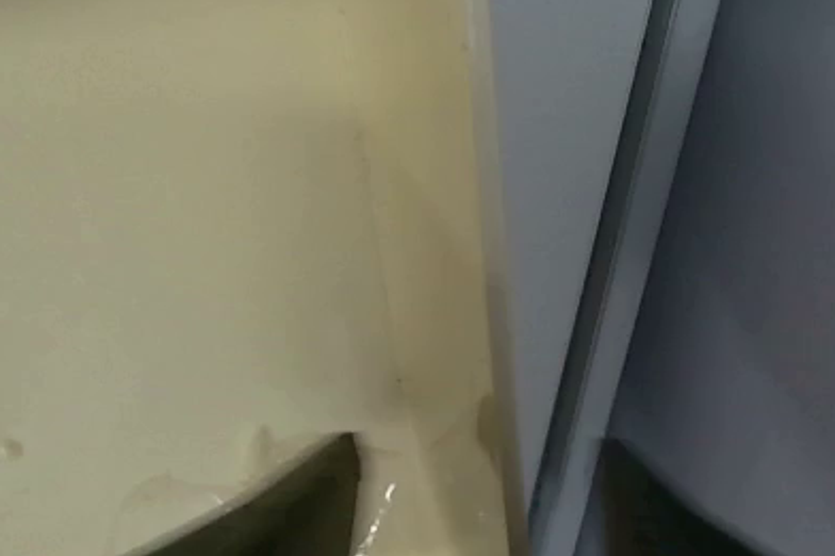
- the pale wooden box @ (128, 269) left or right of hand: left
